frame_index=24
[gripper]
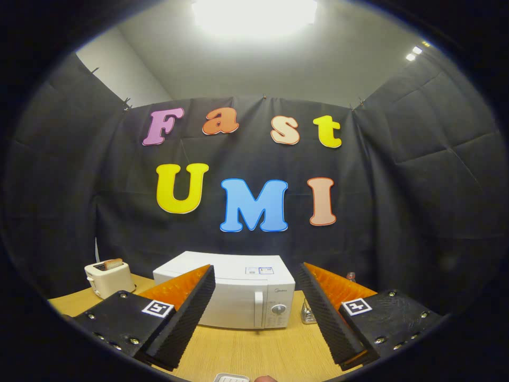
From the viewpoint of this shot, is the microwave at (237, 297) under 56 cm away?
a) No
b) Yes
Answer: b) Yes
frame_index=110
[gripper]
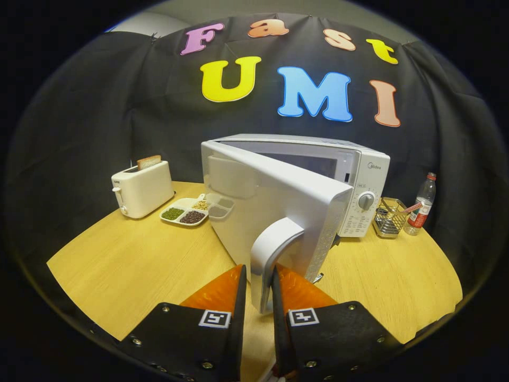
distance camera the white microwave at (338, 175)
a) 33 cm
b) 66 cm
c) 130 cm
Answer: a) 33 cm
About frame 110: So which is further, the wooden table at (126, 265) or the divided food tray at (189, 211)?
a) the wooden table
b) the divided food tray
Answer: b) the divided food tray
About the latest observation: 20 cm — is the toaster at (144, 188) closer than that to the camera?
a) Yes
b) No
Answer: b) No
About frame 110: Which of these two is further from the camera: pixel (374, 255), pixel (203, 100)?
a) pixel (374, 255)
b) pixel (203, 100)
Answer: b) pixel (203, 100)
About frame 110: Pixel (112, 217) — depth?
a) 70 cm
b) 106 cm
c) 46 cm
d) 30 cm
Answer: c) 46 cm
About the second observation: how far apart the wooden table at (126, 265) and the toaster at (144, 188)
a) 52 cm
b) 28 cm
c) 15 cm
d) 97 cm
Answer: b) 28 cm
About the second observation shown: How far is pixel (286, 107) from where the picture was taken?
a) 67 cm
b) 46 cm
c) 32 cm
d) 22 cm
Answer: a) 67 cm
